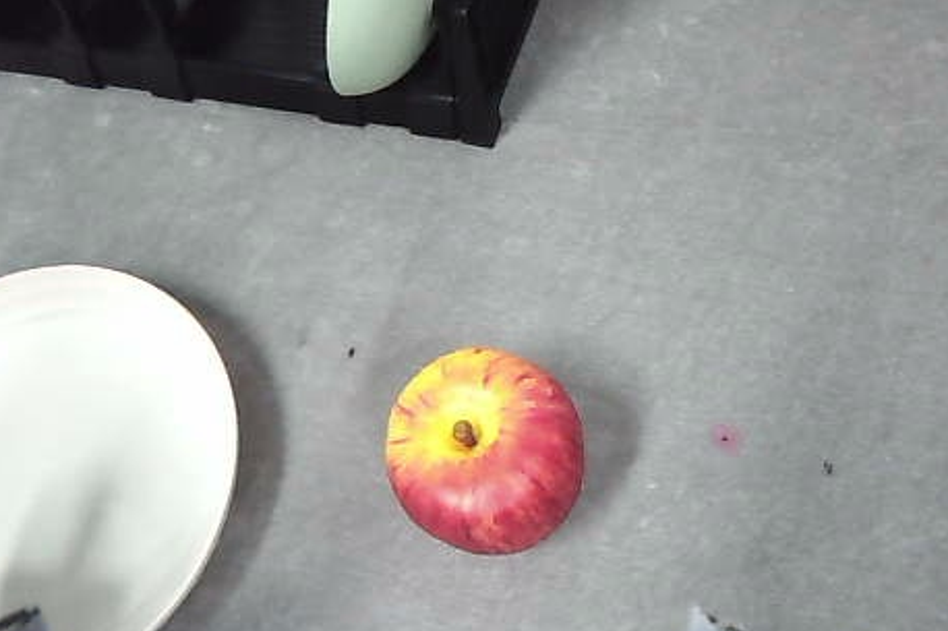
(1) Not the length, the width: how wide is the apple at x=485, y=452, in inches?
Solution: 2.7 in
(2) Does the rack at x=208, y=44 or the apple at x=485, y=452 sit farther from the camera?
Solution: the rack
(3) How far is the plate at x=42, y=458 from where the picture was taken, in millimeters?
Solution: 428 mm
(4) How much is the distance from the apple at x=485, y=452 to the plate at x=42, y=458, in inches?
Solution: 8.8 in
